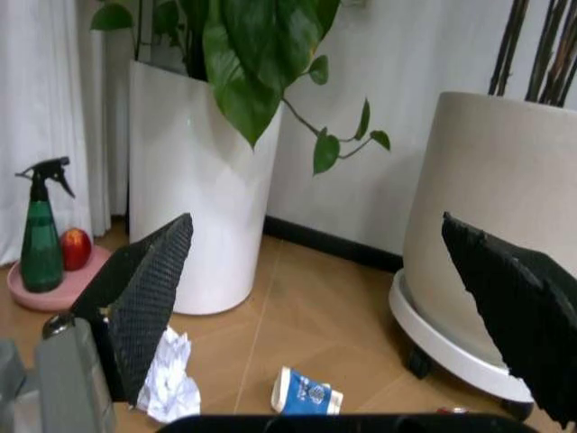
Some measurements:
[request] Camera-to-spot at pixel (x=384, y=219) range (mm)?
[reply] 1114
[request] Camera-to-paper wad at (x=172, y=378) range (mm)?
[reply] 518
[request] Camera-to-red apple at (x=75, y=248) range (mm)?
[reply] 711
